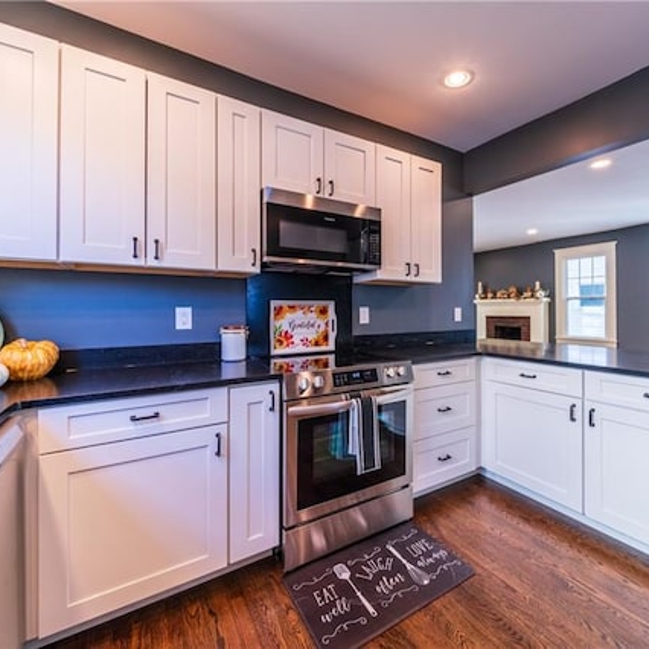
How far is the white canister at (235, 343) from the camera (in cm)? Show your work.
Edges: (234, 325), (234, 362)
Actual span ≈ 20.6 cm
Apparent span = 362 - 325 = 37 px
Focal length ≈ 380 px
Distance from the camera = focal length * actual span / apparent span = 380 * 20.6 / 37 = 211.6 cm
